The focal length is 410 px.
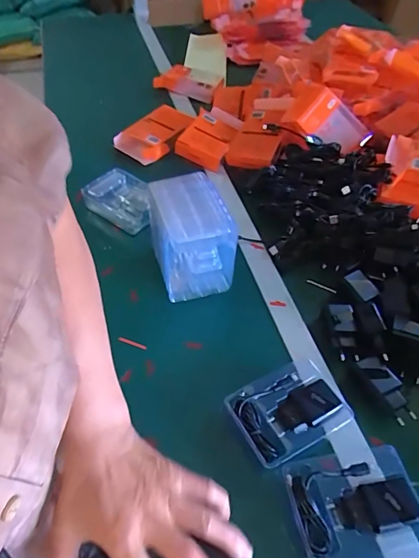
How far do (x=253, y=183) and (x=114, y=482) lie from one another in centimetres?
58.7

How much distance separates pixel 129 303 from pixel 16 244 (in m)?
0.411

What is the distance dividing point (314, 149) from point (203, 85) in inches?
14.76

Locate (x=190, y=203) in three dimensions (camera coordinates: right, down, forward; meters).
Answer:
(-0.025, -0.098, 0.535)

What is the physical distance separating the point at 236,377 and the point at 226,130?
1.774ft

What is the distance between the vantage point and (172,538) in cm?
30.0

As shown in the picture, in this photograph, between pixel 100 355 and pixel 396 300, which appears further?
pixel 396 300

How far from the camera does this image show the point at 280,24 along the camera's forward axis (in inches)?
48.57

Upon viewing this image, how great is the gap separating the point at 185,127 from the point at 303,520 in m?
0.703

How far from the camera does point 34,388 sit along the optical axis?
0.652ft

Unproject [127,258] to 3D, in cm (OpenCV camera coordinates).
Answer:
(-13.0, -3.3, 64.3)

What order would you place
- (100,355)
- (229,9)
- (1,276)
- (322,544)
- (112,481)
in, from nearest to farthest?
(1,276), (112,481), (100,355), (322,544), (229,9)

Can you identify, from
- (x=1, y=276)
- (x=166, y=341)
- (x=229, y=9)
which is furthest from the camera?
(x=229, y=9)

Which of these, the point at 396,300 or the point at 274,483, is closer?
the point at 274,483

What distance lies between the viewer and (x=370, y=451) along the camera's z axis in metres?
0.446

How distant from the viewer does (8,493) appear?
18.2cm

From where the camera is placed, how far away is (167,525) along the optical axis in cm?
30.4

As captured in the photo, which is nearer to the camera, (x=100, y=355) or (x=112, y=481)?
(x=112, y=481)

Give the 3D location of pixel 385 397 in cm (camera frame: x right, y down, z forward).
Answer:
(20.4, 13.8, 49.8)

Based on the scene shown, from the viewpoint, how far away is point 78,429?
320mm

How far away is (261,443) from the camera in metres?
0.442

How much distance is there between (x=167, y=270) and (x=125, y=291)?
0.075 m

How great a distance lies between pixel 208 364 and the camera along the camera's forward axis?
0.521m
